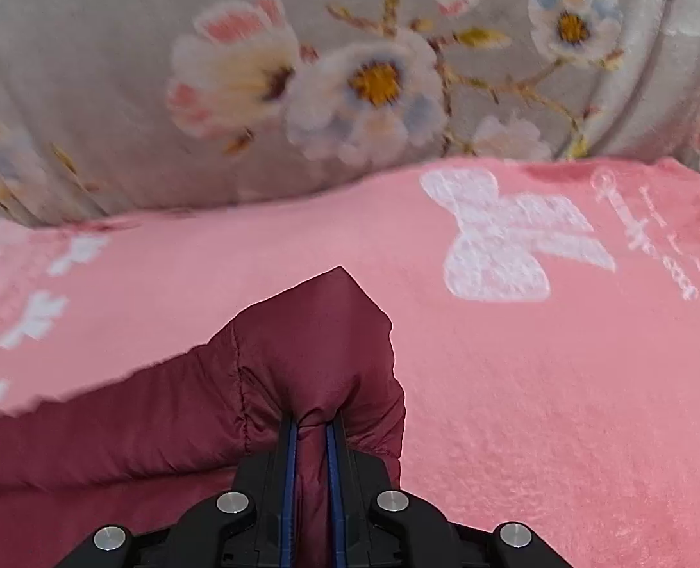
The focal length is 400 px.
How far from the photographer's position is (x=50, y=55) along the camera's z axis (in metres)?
0.351

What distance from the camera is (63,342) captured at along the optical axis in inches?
14.47

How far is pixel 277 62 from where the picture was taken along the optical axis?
16.32 inches

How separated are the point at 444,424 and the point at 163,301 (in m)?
0.318

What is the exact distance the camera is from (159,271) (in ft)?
1.465

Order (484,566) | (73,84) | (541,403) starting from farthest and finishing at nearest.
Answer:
(73,84) > (541,403) > (484,566)

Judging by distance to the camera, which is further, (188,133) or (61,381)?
(188,133)

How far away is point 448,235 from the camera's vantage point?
16.87 inches

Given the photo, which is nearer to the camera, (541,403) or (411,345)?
(541,403)

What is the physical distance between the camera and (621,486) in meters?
0.182

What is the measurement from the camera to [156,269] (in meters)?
0.450

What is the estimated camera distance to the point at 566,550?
0.159 m

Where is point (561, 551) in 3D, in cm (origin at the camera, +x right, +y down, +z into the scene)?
(12.3, 14.1, 15.9)

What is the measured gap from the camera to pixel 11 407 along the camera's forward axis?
289mm

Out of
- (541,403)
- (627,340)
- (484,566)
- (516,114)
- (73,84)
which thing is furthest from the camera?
(516,114)

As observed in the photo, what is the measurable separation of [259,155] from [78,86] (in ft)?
0.917

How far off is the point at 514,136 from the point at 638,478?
19.17 inches

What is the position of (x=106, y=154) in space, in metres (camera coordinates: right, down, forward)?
(-0.347, -0.201, 0.481)

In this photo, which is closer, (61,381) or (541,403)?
(541,403)

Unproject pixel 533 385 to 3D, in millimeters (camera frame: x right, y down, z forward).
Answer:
(134, 69, 260)

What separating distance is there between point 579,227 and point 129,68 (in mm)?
591

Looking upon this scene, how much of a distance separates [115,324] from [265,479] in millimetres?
385

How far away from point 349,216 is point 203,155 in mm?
217
